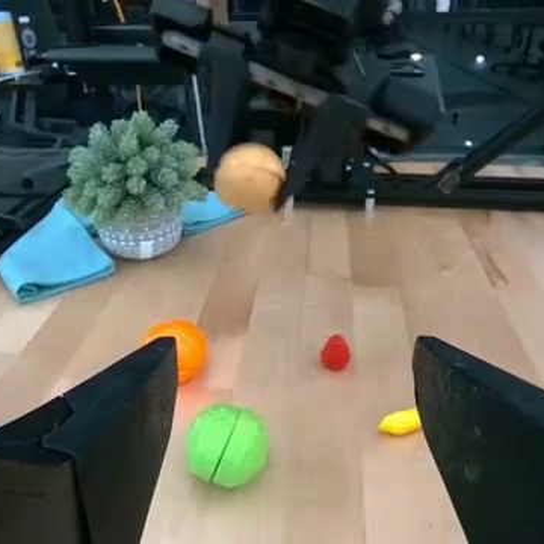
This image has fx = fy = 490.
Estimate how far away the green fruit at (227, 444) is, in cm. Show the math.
Physical span ≈ 4.9 cm
Edge pixels: (189, 432), (266, 458)
Apparent span = √((266 − 189)² + (458 − 432)²) = 81 px
Distance from the camera = focal length × physical span ÷ apparent span = 490 × 4.9 ÷ 81 = 29.6 cm
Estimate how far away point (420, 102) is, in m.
0.302
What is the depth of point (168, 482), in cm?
30.4
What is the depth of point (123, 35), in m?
1.016
